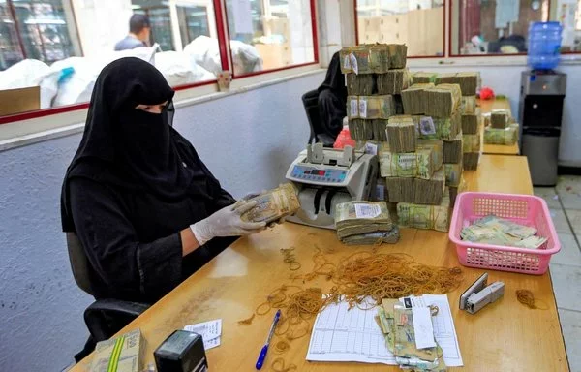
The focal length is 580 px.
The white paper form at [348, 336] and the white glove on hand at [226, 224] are 1.5 feet apart.
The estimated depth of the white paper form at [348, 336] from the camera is 3.9 feet.
